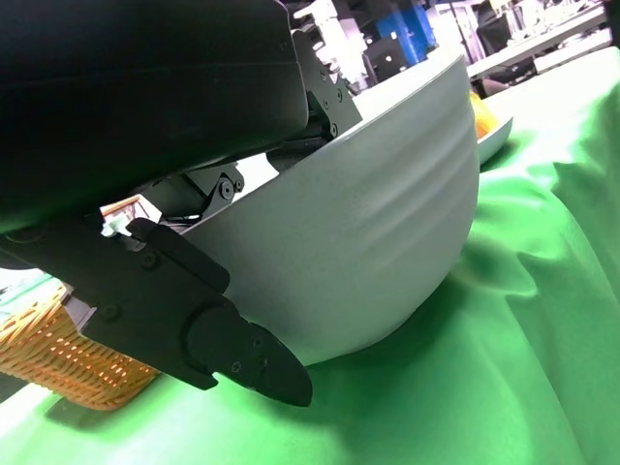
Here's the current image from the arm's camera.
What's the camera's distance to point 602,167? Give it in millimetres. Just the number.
279
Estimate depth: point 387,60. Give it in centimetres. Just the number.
339.2
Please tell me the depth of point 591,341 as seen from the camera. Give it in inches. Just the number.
5.7
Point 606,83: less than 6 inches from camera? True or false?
False
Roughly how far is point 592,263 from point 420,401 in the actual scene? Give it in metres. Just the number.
0.104
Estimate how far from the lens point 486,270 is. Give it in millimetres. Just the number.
188
